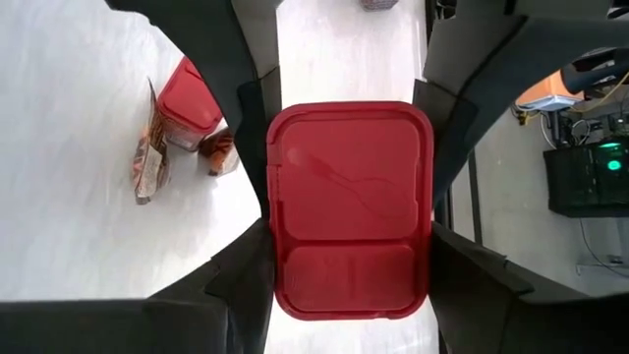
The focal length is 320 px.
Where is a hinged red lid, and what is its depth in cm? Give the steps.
Position in the image: (351, 197)
Opposite edges: (349, 101), (349, 319)
Size in the image = 319 - 101 = 218 px
True size: about 6.2 cm
Depth = focal length * true size / size in the image = 320 * 6.2 / 218 = 9.1 cm
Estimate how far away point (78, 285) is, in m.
0.258
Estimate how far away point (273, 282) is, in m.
0.094
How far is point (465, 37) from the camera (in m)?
0.090
